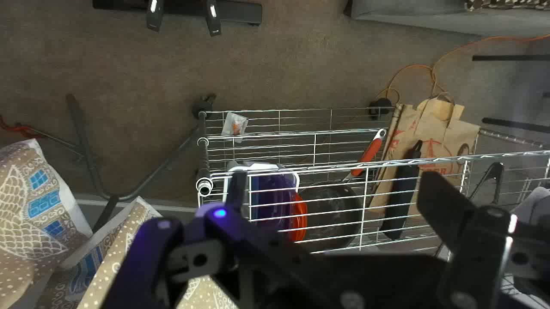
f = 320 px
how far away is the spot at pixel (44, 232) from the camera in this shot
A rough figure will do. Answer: roughly 43 centimeters
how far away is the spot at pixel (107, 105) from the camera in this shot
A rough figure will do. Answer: roughly 140 centimeters
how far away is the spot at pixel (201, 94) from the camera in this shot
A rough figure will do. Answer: roughly 148 centimeters
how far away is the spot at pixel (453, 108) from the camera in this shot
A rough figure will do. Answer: roughly 106 centimeters
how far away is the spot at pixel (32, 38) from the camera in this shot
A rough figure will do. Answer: roughly 127 centimeters
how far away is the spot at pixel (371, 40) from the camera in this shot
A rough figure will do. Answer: roughly 160 centimeters
